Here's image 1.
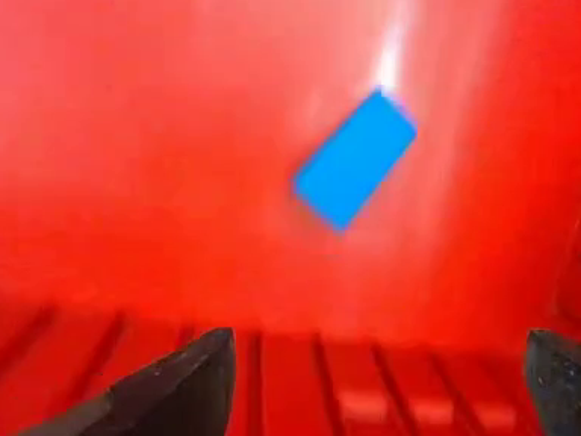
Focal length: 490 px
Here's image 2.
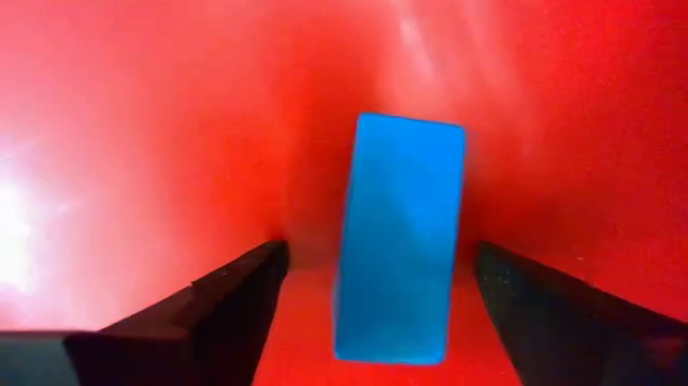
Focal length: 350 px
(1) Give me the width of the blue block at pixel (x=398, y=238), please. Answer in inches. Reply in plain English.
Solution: For the blue block at pixel (x=398, y=238), the width is 1.1 inches.
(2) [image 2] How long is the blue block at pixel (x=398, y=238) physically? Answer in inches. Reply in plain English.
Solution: The maximum extent of the blue block at pixel (x=398, y=238) is roughly 2.4 inches.
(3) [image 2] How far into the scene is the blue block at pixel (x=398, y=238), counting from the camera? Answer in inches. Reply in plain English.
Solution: The picture puts the blue block at pixel (x=398, y=238) at a depth of 3.4 inches.
